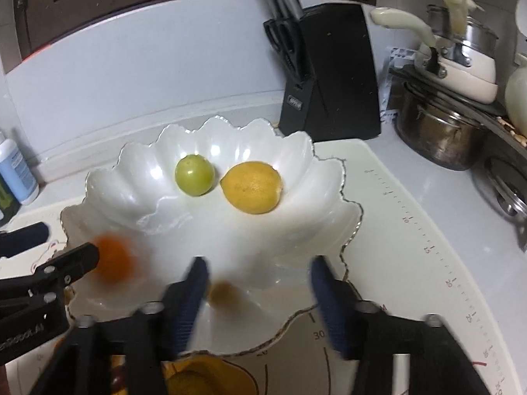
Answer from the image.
[INFO] the green fruit at 195,176 to the small blurred yellow fruit at 223,294 dist: 0.14 meters
[INFO] required jaw opening for the green fruit at 195,176: 0.05 meters
[INFO] the green fruit at 195,176 distance to camera: 0.26 meters
[INFO] the small blurred yellow fruit at 223,294 distance to camera: 0.20 meters
